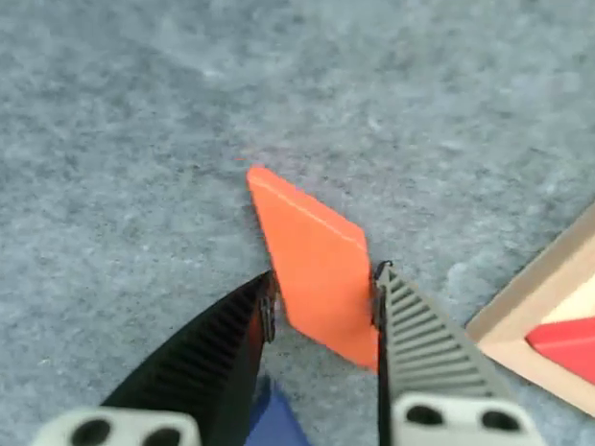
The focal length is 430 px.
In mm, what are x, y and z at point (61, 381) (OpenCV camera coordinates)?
(-81, 54, 149)

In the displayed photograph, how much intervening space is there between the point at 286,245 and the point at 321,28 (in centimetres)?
5.5

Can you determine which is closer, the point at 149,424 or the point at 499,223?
the point at 149,424

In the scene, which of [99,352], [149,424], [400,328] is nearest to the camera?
[149,424]

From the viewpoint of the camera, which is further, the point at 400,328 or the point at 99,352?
the point at 99,352

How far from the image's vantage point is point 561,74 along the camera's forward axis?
10.3cm

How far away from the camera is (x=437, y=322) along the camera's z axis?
100 millimetres

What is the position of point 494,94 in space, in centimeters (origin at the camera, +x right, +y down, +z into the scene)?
(4.7, -3.1, 10.5)

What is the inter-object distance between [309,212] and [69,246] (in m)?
0.070

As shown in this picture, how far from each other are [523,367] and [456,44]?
9.7 cm

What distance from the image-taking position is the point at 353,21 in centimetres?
9.8

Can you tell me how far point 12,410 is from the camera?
157 mm

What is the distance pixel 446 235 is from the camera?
122mm

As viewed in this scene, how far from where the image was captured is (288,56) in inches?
3.98

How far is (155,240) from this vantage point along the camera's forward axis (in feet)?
0.406

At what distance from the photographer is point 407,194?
0.383 feet

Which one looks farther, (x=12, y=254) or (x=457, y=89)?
(x=12, y=254)

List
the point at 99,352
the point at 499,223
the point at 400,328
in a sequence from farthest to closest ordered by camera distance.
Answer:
1. the point at 99,352
2. the point at 499,223
3. the point at 400,328

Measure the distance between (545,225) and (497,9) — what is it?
0.059 metres

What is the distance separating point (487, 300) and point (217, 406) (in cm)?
8.8

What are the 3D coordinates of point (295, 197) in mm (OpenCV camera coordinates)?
(-1, -7, 113)

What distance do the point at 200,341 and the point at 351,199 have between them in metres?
0.053

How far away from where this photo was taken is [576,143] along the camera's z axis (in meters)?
0.110
